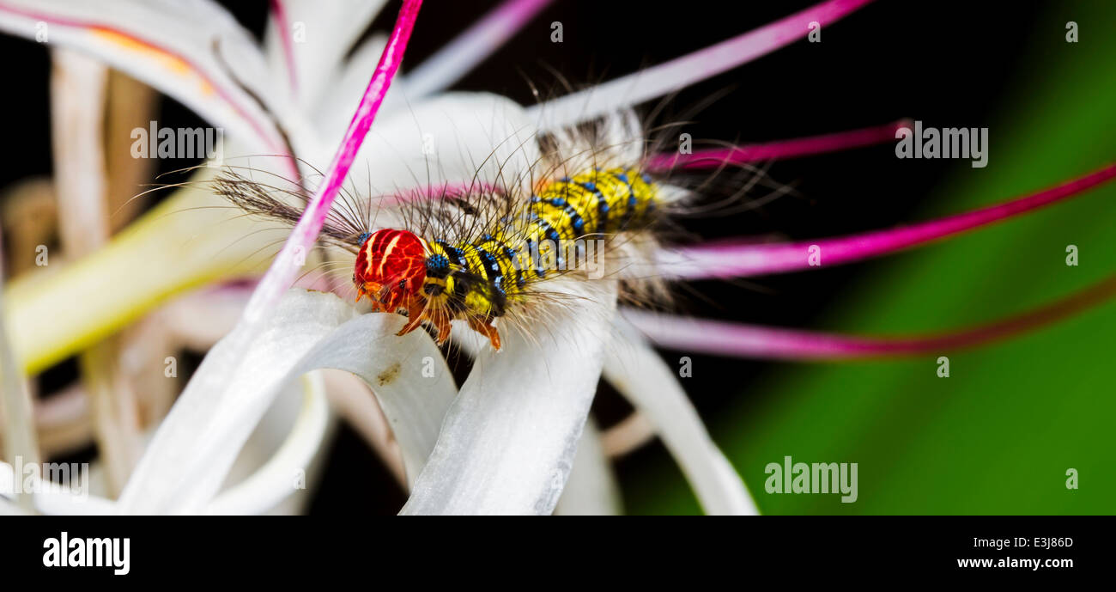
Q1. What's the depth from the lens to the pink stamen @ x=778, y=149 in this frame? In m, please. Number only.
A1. 0.145

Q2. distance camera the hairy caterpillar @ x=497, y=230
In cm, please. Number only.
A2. 11.4

